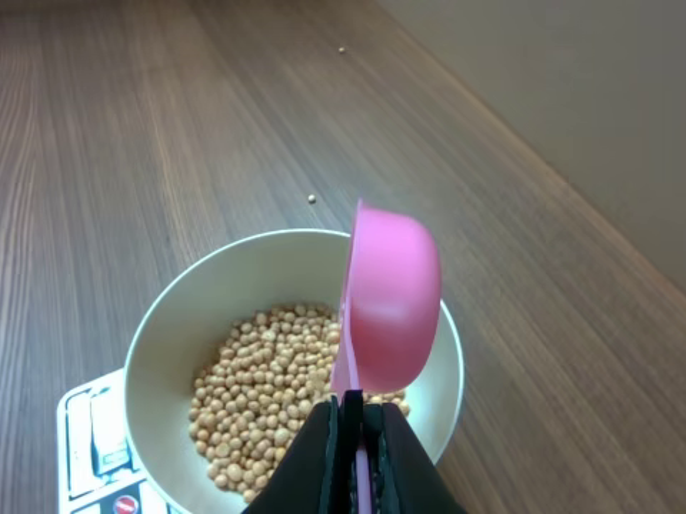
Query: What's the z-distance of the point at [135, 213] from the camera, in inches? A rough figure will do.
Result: 18
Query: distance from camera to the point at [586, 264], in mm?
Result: 394
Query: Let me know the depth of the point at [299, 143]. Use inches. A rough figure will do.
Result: 20
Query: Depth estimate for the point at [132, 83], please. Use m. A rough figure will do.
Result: 0.59
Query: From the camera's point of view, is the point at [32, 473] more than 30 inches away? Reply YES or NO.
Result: NO
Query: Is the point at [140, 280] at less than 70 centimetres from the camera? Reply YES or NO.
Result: YES
